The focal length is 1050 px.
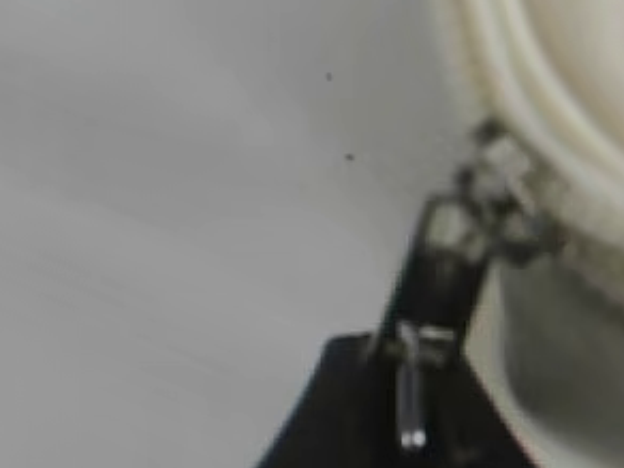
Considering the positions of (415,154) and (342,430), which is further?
(415,154)

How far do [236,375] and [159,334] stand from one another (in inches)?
0.81

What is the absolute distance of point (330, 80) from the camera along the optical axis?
255 mm

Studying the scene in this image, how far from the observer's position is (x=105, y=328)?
0.816ft

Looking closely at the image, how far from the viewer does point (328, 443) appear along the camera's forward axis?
9.5 cm

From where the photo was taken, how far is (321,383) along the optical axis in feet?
0.349

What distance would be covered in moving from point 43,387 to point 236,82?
8.4 centimetres

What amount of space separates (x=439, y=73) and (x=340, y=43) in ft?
0.084

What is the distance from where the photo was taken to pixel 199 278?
248 millimetres

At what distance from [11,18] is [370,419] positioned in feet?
0.667

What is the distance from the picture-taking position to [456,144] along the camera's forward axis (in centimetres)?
24.7

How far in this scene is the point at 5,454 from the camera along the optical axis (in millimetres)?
245

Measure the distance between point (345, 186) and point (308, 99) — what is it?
24 mm

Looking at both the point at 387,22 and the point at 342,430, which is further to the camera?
the point at 387,22

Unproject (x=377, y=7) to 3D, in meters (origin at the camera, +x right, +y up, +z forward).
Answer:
(0.016, 0.056, 0.257)

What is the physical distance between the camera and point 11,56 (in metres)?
0.268

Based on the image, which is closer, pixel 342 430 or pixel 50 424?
pixel 342 430

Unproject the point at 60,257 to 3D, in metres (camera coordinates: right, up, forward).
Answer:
(-0.059, -0.005, 0.254)

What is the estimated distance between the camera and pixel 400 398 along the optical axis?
10.7 centimetres

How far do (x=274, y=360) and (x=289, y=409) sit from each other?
0.011m

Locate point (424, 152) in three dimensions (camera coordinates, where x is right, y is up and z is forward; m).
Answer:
(0.027, 0.019, 0.248)
